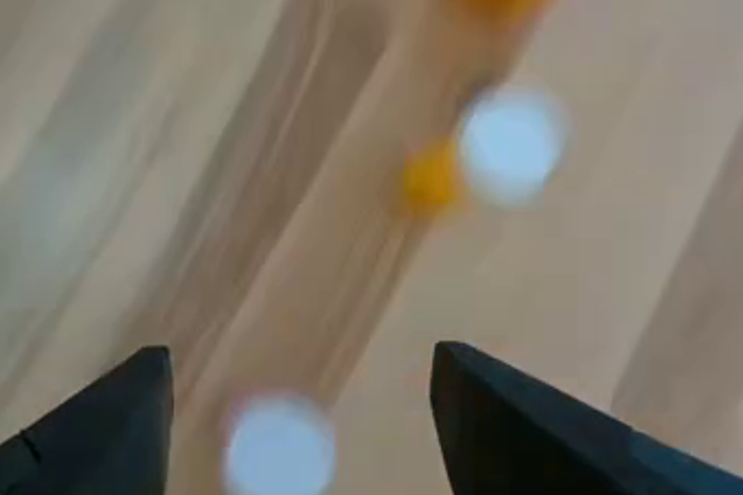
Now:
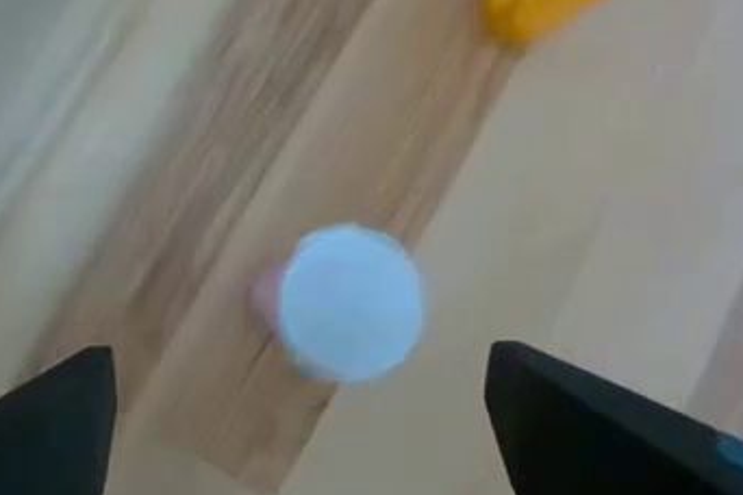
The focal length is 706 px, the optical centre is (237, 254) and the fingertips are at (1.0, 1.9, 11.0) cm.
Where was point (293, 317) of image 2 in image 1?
[239, 462]
